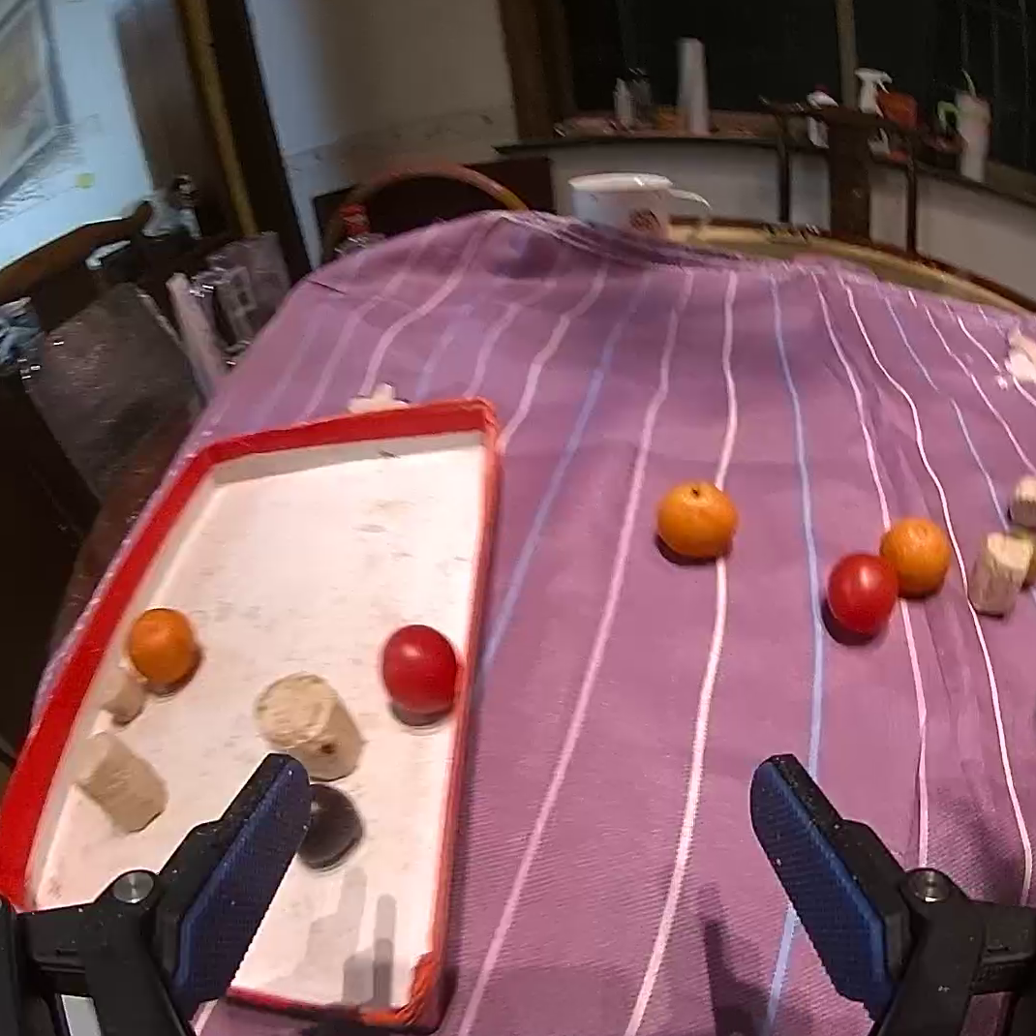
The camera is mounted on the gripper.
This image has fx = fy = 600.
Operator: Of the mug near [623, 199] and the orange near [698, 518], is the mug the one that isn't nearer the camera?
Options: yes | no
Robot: yes
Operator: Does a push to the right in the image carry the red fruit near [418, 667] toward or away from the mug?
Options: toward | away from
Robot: toward
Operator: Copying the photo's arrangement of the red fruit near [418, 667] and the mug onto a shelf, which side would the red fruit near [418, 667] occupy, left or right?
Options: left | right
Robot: left
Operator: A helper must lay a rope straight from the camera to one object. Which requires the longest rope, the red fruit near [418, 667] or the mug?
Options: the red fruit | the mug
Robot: the mug
